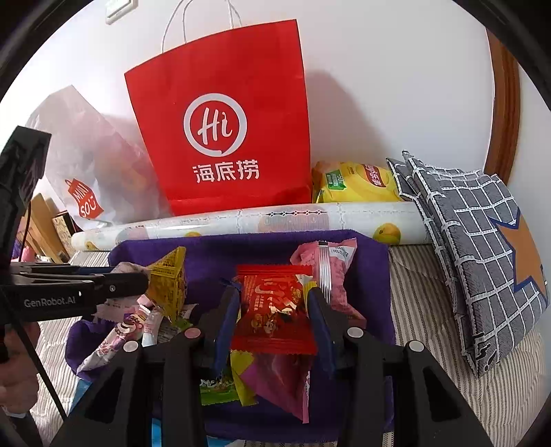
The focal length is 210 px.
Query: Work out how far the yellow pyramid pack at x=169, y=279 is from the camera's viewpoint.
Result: It's 17.0 cm away.
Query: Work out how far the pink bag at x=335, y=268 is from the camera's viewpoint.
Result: It's 16.9 cm away.
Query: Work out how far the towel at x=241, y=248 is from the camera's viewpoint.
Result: It's 25.0 cm away.
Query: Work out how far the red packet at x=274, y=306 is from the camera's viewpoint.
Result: It's 11.8 cm away.
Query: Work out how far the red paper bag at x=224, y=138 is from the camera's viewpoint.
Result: It's 23.2 cm away.
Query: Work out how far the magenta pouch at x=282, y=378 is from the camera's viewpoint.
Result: It's 10.6 cm away.
